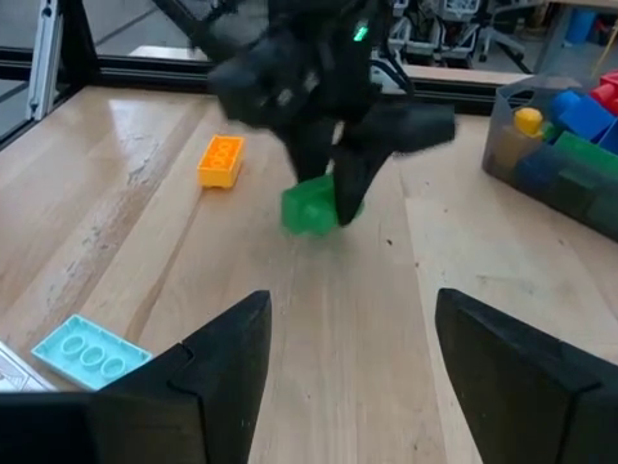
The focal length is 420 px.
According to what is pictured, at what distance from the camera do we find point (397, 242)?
1.145ft

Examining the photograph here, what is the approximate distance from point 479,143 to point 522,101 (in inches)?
2.67

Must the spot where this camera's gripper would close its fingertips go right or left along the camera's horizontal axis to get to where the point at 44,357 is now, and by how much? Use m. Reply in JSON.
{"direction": "left", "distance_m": 0.162}

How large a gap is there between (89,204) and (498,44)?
4037 millimetres

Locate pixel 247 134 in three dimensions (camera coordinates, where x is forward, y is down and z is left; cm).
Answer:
(48.5, -11.3, 7.1)

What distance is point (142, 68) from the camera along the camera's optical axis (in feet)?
1.928

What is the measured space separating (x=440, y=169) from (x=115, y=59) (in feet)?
1.560

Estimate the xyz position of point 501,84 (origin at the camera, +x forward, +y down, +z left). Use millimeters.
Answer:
(595, -212, -276)

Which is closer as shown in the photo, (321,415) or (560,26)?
(321,415)

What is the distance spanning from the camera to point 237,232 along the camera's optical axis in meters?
0.350

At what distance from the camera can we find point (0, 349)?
233 millimetres

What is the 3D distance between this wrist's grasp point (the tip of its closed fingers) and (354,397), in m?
0.154

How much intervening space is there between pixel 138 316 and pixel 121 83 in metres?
0.414

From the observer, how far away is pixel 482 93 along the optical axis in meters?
0.580

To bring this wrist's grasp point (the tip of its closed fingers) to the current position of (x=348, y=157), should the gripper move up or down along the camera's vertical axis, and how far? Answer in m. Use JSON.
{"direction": "up", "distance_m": 0.070}

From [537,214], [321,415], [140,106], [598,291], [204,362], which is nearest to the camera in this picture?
[204,362]

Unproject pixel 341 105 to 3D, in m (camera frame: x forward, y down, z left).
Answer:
(0.269, -0.082, -0.021)

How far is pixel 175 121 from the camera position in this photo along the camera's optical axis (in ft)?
1.649

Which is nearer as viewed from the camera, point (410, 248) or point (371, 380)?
point (371, 380)

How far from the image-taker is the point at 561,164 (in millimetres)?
372

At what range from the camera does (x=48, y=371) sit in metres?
0.244

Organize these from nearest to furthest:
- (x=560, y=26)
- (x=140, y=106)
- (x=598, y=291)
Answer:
(x=598, y=291), (x=140, y=106), (x=560, y=26)

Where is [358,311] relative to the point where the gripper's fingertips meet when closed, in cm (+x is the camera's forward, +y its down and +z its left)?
(18.2, 3.6, -2.3)

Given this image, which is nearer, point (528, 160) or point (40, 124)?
point (528, 160)

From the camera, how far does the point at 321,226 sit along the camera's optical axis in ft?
1.049

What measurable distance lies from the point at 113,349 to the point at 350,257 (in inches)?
7.09

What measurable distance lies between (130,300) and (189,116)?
29.5 cm
